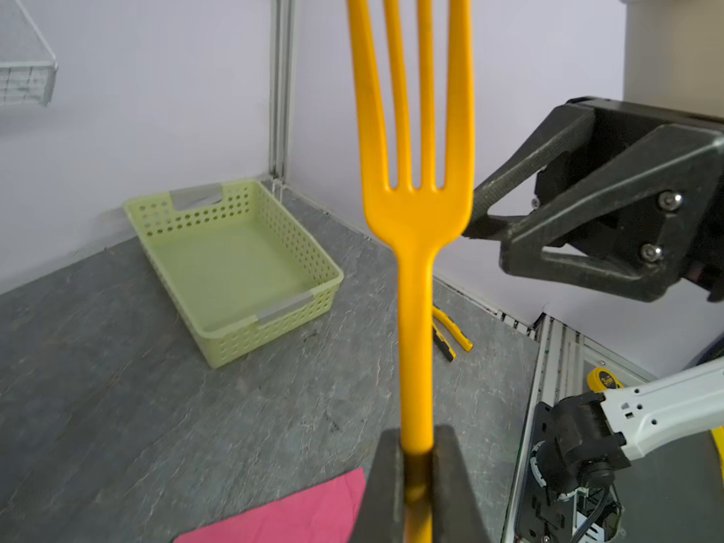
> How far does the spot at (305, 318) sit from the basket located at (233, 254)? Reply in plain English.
Around 18.7 cm.
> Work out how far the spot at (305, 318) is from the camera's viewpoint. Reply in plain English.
Roughly 55.2 cm.
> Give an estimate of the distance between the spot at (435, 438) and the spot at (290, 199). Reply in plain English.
About 75.8 cm apart.
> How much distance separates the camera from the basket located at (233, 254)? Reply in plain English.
The depth is 63.5 cm.
